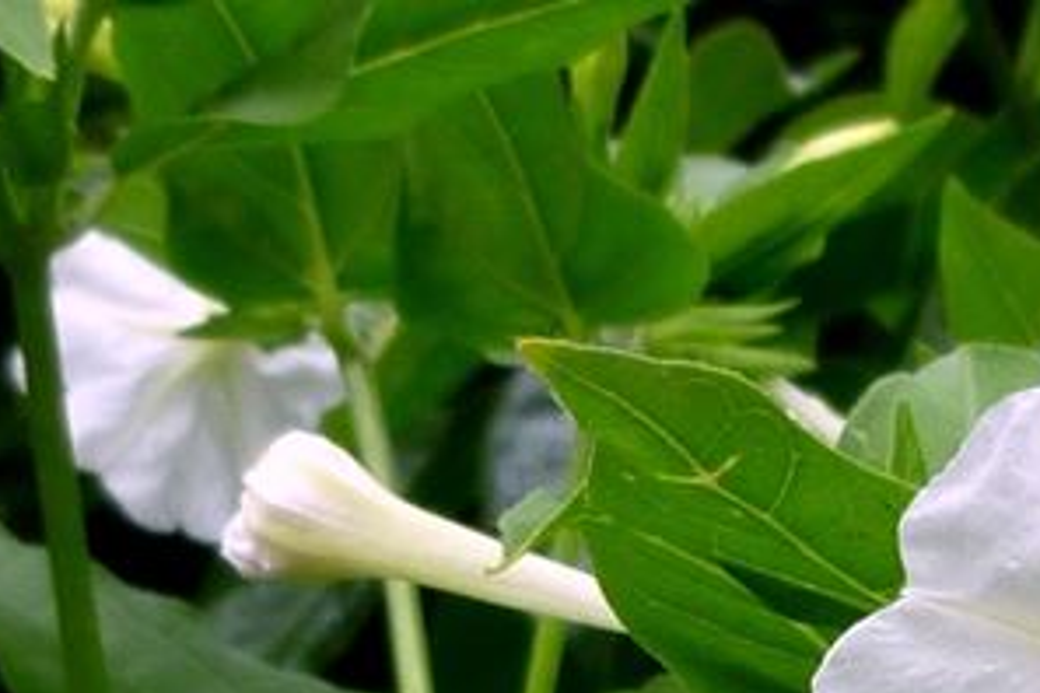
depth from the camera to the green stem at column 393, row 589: 247 mm
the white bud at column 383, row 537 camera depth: 226 mm
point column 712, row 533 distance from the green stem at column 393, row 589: 54 mm
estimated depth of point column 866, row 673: 195 mm
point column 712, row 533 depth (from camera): 197 mm
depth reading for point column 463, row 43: 221 mm
